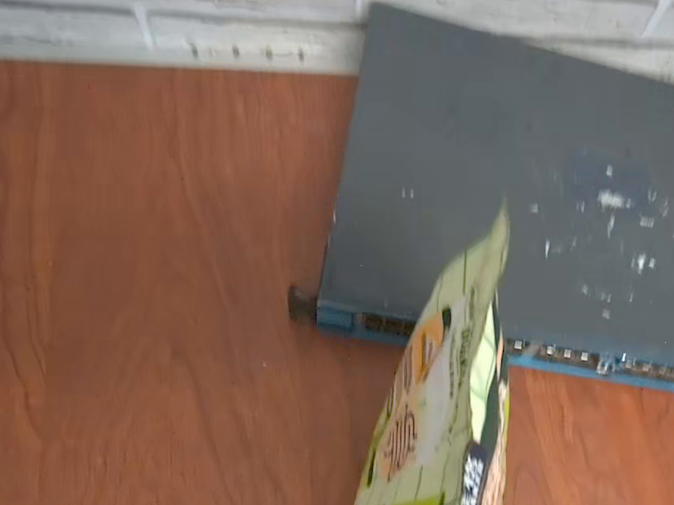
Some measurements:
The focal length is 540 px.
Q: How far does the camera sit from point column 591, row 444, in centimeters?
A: 36.4 centimetres
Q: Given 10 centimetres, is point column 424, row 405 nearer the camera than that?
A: No
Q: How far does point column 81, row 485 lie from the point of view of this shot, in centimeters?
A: 35.6 centimetres
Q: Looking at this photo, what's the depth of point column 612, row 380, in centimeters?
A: 38.8 centimetres
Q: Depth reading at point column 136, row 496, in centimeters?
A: 35.1 centimetres
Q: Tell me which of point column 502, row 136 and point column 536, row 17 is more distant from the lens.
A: Point column 536, row 17
